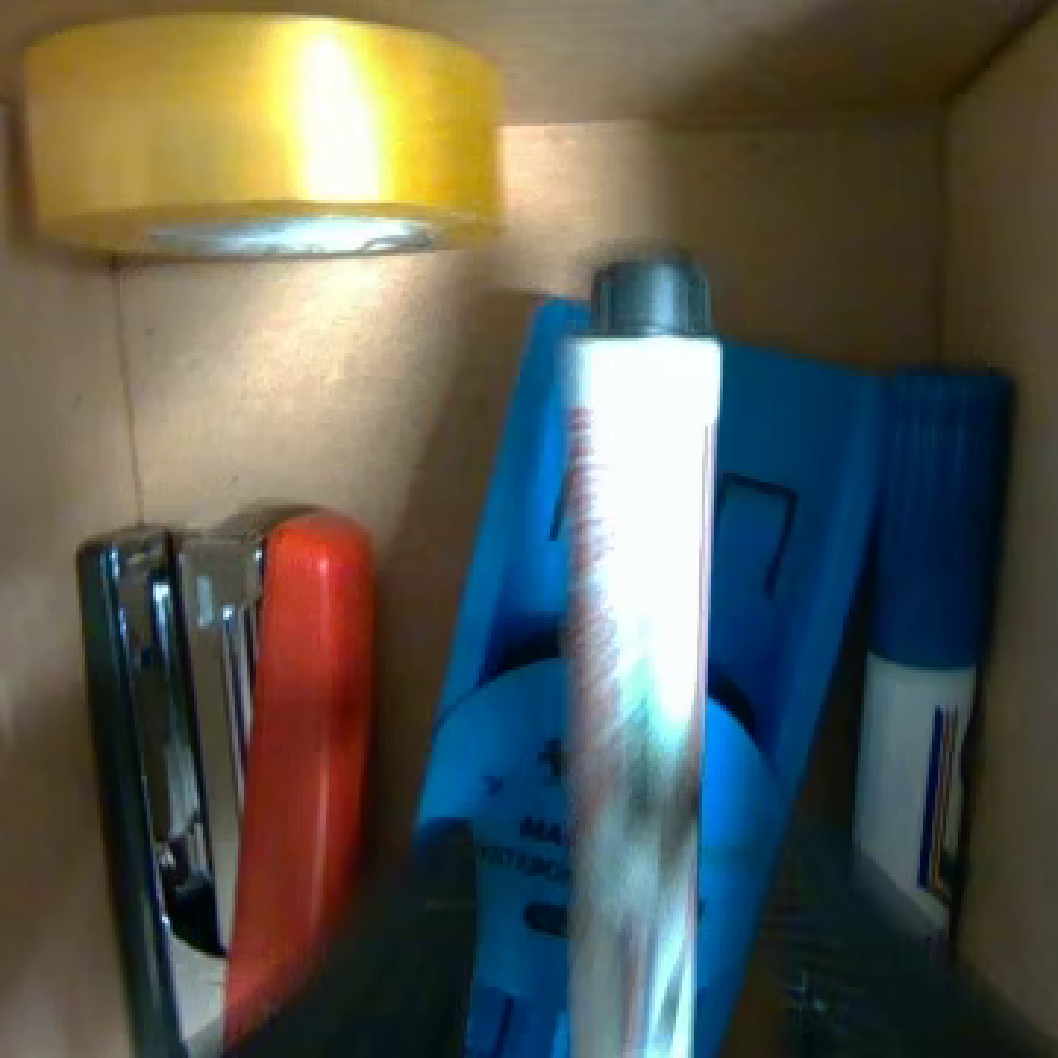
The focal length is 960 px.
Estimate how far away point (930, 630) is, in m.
0.12
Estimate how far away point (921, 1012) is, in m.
0.06
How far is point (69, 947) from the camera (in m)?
0.14
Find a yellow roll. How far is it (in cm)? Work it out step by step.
Position in the image: (239, 133)
Edges: (27, 135), (495, 135)
Span in the image = 495 − 27 = 468 px
True span ≈ 5.2 cm
Distance from the camera = focal length × true span ÷ span in the image = 960 × 5.2 ÷ 468 = 10.7 cm
